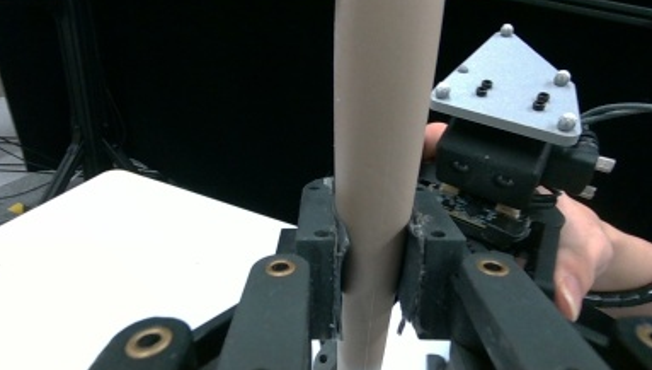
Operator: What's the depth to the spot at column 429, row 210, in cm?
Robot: approximately 9.1 centimetres
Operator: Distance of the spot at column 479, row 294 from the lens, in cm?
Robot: approximately 6.3 centimetres
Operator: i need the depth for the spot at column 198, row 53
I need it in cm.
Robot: approximately 116.5 centimetres
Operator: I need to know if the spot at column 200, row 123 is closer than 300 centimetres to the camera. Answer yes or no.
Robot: yes
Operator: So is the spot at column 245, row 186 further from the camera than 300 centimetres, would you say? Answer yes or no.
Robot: no
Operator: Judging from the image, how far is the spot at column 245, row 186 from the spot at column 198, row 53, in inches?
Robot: approximately 18.6 inches
